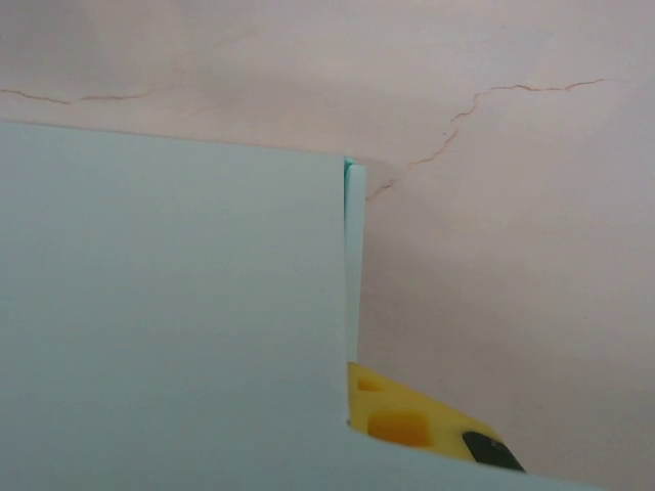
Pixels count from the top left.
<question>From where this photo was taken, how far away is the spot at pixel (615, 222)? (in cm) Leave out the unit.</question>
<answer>17.0</answer>
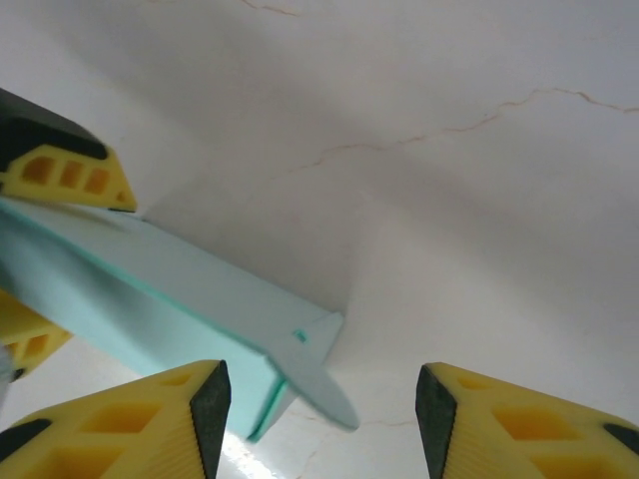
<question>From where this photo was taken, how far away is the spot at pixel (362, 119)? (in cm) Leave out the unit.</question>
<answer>25.0</answer>
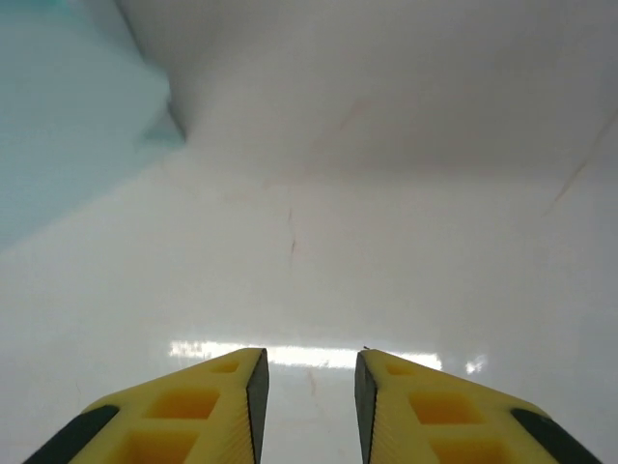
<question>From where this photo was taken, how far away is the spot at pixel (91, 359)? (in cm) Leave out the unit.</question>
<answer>22.6</answer>
